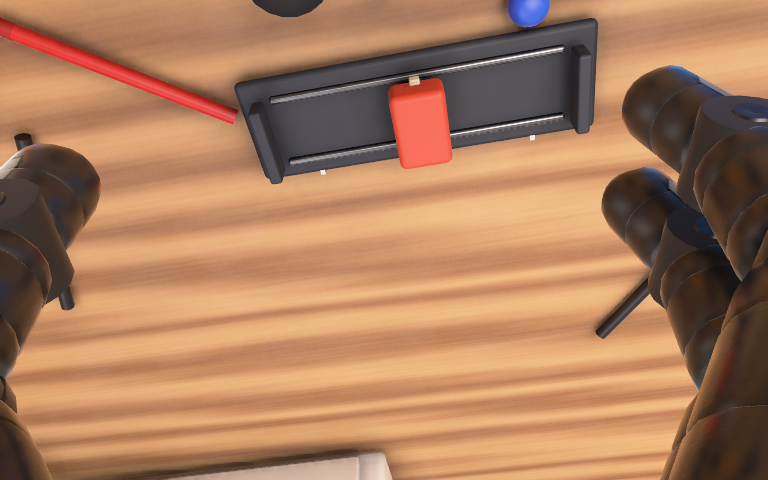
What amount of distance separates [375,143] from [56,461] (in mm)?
514

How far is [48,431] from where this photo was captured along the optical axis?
0.594 m

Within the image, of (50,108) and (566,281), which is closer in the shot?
(50,108)

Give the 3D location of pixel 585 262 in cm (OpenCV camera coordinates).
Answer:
(15.9, 1.8, 46.8)

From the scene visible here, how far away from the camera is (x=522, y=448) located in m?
0.628

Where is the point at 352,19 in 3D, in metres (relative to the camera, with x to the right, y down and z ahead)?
(-0.019, -0.130, 0.348)

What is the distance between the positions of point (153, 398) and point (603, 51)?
48.7cm

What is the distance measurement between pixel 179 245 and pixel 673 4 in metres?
0.369

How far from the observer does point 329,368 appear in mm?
542

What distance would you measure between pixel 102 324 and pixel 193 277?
0.101 m

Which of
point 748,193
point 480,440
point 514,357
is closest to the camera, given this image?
point 748,193

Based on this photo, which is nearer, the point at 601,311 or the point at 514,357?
the point at 601,311

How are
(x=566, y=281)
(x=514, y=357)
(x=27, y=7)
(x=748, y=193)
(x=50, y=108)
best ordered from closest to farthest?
(x=748, y=193) → (x=27, y=7) → (x=50, y=108) → (x=566, y=281) → (x=514, y=357)

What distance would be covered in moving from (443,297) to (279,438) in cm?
25.2

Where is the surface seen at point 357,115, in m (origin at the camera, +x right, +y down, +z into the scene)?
(-0.017, -0.078, 0.373)

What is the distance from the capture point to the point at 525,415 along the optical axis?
0.591m

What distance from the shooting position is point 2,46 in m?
0.354

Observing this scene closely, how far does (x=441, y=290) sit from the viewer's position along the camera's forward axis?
0.484 m

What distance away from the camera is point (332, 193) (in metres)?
0.423

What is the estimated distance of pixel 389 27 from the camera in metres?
0.351

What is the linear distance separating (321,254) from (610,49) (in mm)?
246

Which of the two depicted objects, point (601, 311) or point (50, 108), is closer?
point (50, 108)

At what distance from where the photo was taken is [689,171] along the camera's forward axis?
0.103m
